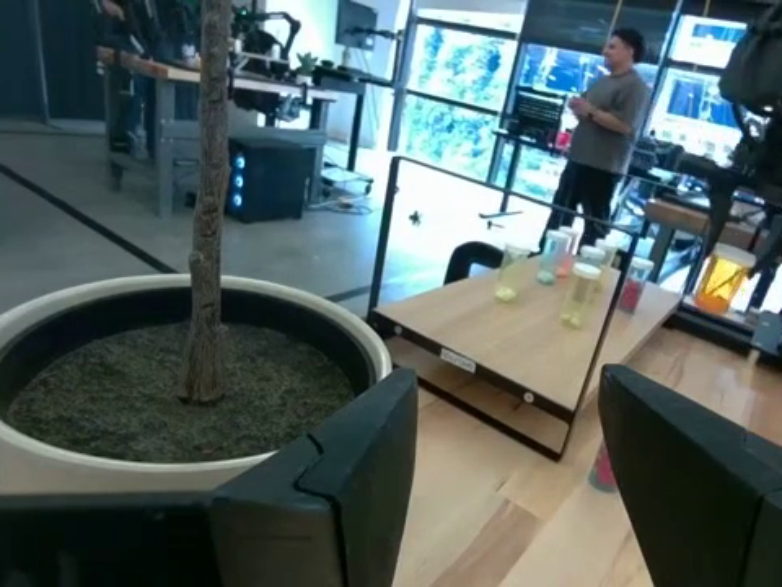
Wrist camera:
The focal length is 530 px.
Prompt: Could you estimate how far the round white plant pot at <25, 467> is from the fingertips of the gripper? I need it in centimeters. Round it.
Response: 12cm

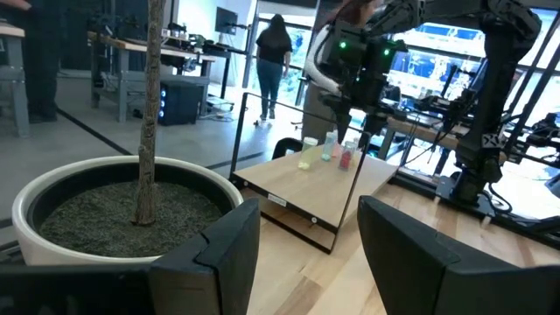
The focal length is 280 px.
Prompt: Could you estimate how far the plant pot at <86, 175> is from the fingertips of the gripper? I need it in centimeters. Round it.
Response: 17cm

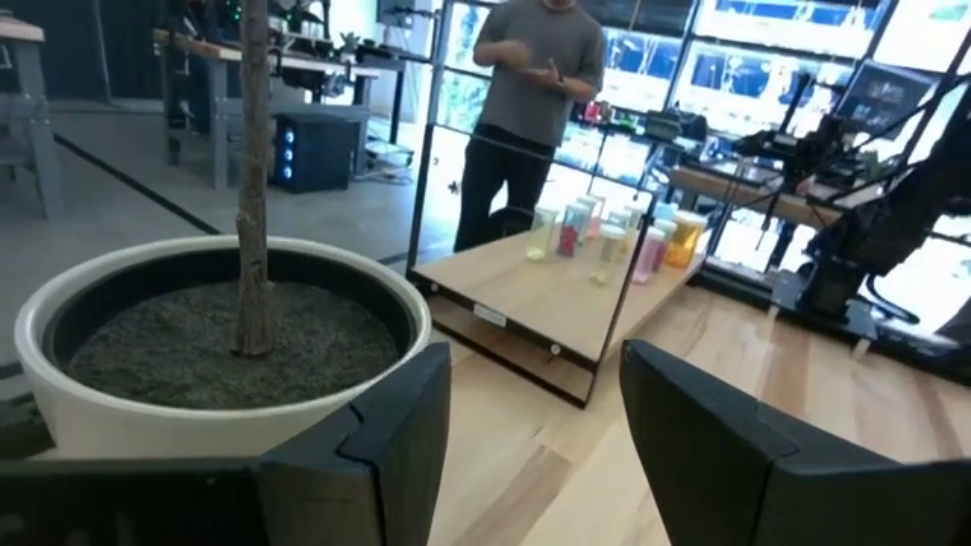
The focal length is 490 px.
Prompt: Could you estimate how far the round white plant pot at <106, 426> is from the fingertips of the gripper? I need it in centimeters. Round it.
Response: 11cm

